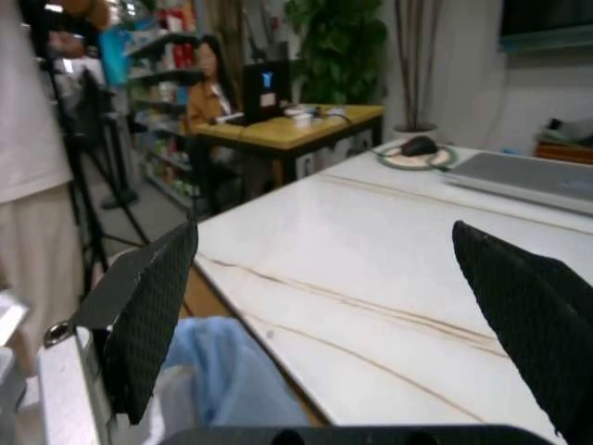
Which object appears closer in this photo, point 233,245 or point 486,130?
point 233,245

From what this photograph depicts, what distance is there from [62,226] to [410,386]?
42.80 inches

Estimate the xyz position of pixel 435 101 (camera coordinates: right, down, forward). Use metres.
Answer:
(1.196, -0.773, 2.492)

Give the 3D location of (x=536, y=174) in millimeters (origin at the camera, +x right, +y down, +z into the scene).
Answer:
(512, -79, 620)

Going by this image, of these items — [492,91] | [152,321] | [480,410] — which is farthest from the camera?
[492,91]

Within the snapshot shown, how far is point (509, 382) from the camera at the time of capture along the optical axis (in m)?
0.291

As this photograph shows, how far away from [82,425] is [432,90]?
285.4 cm

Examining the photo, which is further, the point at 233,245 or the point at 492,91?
the point at 492,91

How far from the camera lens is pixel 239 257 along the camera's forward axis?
21.85 inches

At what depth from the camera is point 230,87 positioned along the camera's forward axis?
8.280 feet

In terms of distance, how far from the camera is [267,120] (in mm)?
1856

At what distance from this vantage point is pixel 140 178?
3997 mm

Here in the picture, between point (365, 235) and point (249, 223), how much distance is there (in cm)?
25.2

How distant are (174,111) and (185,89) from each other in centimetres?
31.1

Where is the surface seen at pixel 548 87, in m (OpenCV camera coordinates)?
(1.660, -0.664, 1.908)

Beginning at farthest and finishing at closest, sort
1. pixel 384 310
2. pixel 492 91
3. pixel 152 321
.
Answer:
pixel 492 91
pixel 384 310
pixel 152 321

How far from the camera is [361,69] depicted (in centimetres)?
263.7

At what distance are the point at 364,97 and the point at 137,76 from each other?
9.515 feet

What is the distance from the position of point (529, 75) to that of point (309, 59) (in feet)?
5.308

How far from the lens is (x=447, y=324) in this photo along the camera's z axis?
0.359m

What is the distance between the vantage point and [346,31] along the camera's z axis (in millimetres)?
2444

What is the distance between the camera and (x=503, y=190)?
596mm

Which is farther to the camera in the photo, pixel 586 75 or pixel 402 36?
pixel 402 36
